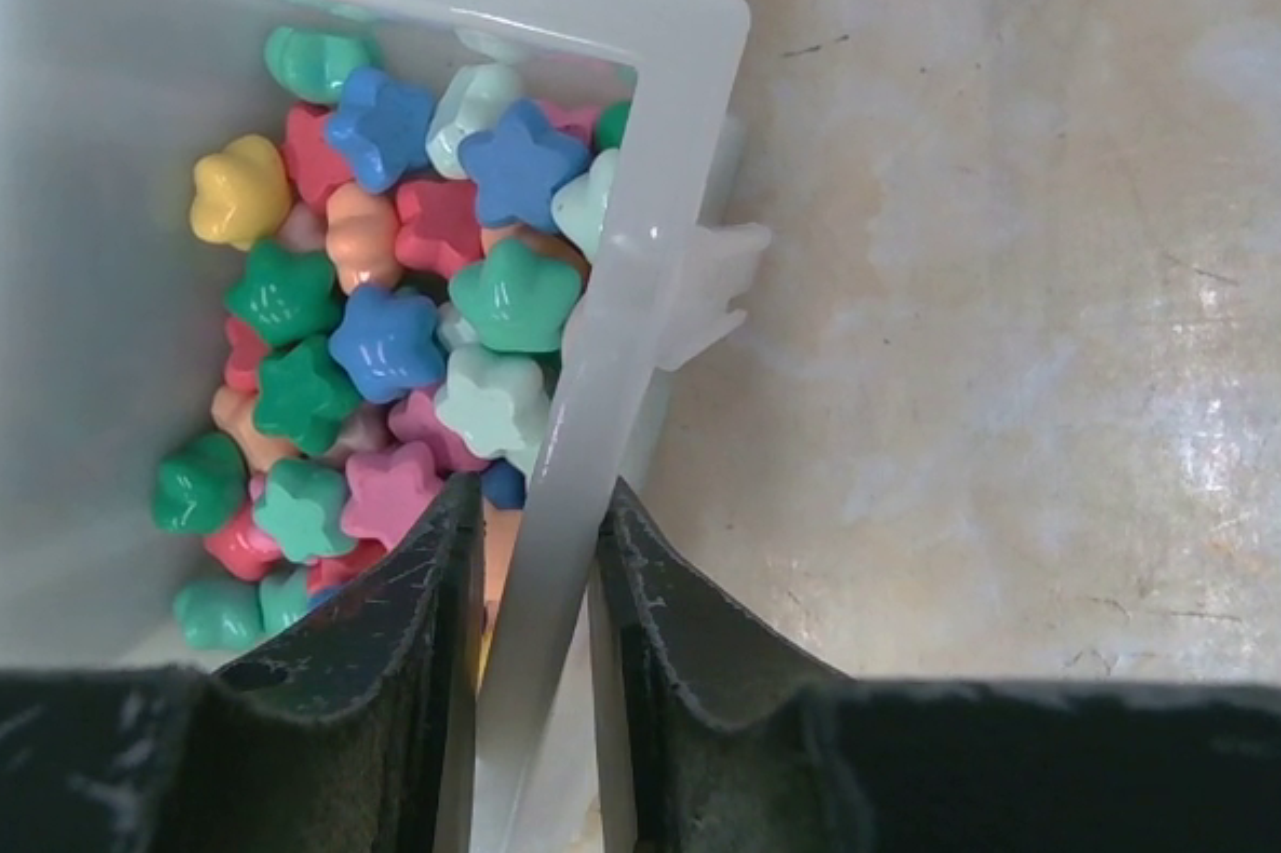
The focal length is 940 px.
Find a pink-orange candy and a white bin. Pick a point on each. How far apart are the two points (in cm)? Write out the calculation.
Pink-orange candy: at (359, 214), depth ≈ 18.2 cm
White bin: at (98, 387), depth ≈ 18.1 cm
Gap in the image plane ≈ 6.1 cm
Depth gap = 18.2 - 18.1 = 0.1 cm
Straight-line distance = sqrt(gap in the image plane^2 + depth gap^2) = sqrt(6.1^2 + 0.1^2) = 6.1 cm
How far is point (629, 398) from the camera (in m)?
0.121
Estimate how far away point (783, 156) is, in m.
0.181
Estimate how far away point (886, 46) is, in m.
0.172
